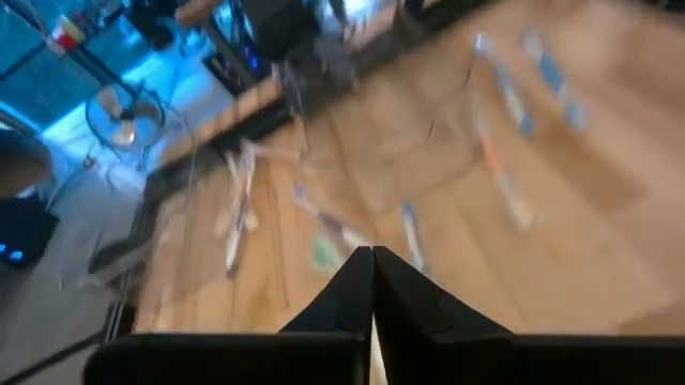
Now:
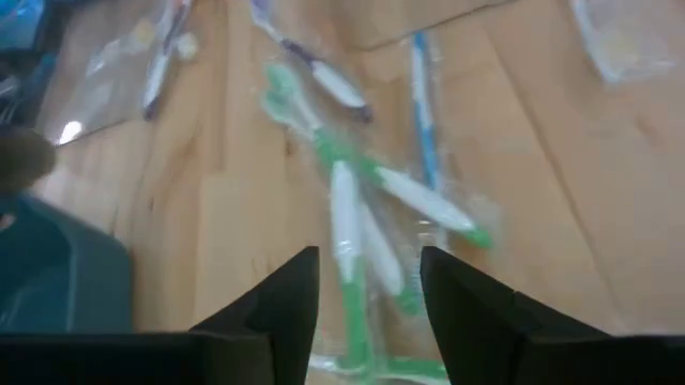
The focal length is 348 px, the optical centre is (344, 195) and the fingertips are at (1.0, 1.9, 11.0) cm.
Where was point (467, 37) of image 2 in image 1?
[437, 203]
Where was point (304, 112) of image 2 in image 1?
[338, 263]
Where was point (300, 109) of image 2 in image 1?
[335, 261]
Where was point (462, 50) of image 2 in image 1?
[435, 212]
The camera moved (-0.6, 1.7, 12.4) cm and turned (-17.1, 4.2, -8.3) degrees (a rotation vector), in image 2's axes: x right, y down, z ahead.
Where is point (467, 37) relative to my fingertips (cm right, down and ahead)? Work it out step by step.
Match in image 1: (437, 203)
Lens distortion: small
Corrected for the turn = (437, 203) rotated by (17.1, -4.2, 8.3) degrees = (418, 110)
Disparity in y = 110 - 37 = 73 px
Pixels from centre = 110 - 195 = -85 px
Depth = (focal length * move down - pixels from centre * move ahead) / disparity = (348 * 1.7 - (-85) * 12.4) / 73 = (591.6 - (-1054)) / 73 = 1645.6 / 73 = 22.5 cm
Right of the camera = (x - centre x) * depth / focal length = (467 - 344) * 22.5 / 348 = 8.0 cm
Down from the camera = (y - centre y) * depth / focal length = (37 - 195) * 22.5 / 348 = -10.2 cm
Offset = (right, down, depth) - fingertips = (8.0, -10.2, 22.5) - (1.0, 1.9, 11.0) = (7.0, -12.1, 11.5) cm
Between the fingers? no
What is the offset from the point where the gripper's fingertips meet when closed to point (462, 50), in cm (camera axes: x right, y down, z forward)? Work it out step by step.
Match in image 1: (435, 212)
Lens distortion: small
Corrected for the turn = (435, 212) rotated by (17.1, -4.2, 8.3) degrees = (414, 119)
Disparity in y = 119 - 50 = 69 px
Pixels from centre = 119 - 195 = -76 px
Depth = (focal length * move down - pixels from centre * move ahead) / disparity = (348 * 1.7 - (-76) * 12.4) / 69 = (591.6 - (-942.4)) / 69 = 1534 / 69 = 22.2 cm
Right of the camera = (x - centre x) * depth / focal length = (462 - 344) * 22.2 / 348 = 7.5 cm
Down from the camera = (y - centre y) * depth / focal length = (50 - 195) * 22.2 / 348 = -9.2 cm
Offset = (right, down, depth) - fingertips = (7.5, -9.2, 22.2) - (1.0, 1.9, 11.0) = (6.5, -11.1, 11.2) cm
Between the fingers? no
